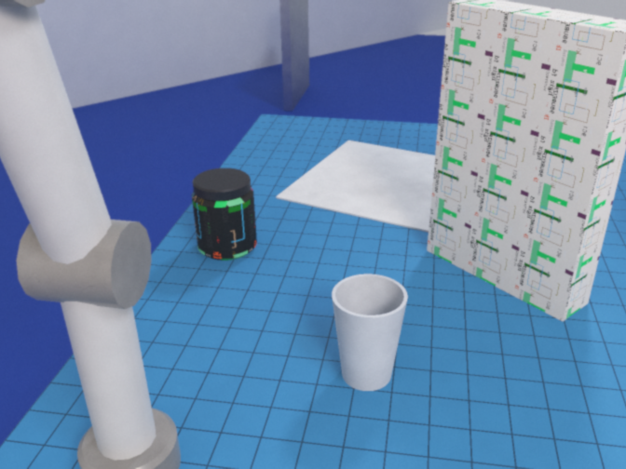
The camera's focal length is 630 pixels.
The box seen at (532, 144) appears at a camera distance of 625 mm.
From the viewpoint of this photo, the jar seen at (224, 213) is 747 mm away.
As the crow flies, the cup seen at (368, 333) to the box seen at (532, 144) is 261 mm.
The camera is separated from the cup seen at (368, 333) by 539 mm.
From where the picture was taken, the spot at (14, 217) is about 2358 mm away.
Comparing how far the spot at (447, 105) and the spot at (73, 407) are from the camera, the farther is the spot at (447, 105).
